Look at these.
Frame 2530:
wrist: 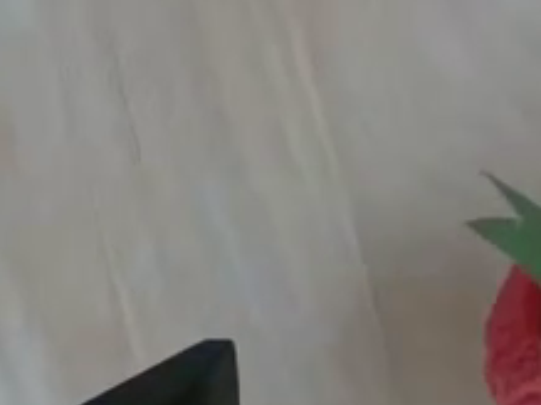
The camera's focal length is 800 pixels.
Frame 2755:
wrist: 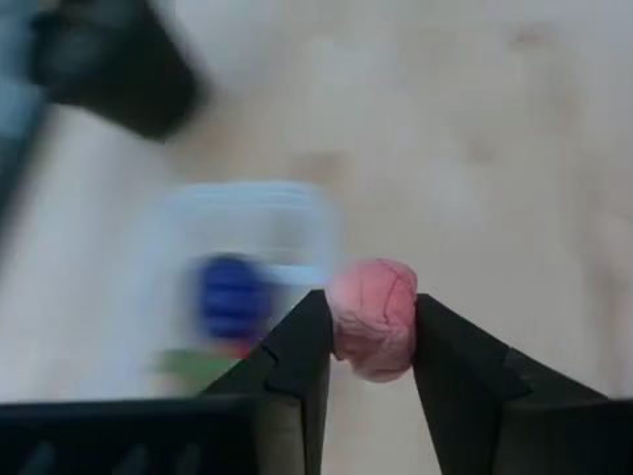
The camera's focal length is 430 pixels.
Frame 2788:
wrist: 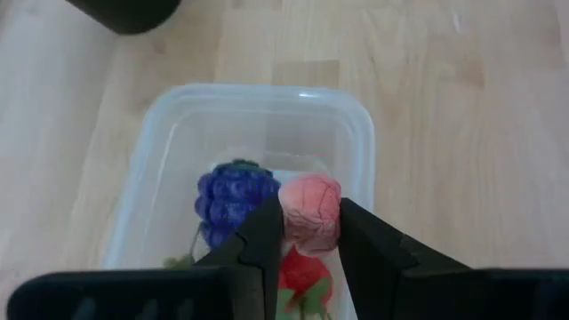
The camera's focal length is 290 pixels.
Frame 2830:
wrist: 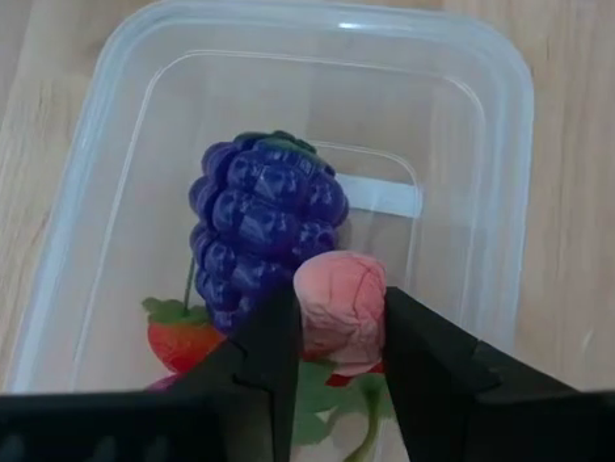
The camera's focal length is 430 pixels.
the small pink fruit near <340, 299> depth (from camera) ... 9.5 cm
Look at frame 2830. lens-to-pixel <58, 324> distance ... 11.8 cm
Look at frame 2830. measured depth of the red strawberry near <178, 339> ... 13.2 cm
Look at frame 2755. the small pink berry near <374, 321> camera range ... 9.2 cm
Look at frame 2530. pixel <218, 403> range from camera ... 10.0 cm
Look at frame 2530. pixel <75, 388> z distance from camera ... 12.7 cm
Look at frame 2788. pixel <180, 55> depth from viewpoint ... 23.4 cm
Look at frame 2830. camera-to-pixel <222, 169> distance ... 11.7 cm
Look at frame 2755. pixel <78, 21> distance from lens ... 31.8 cm
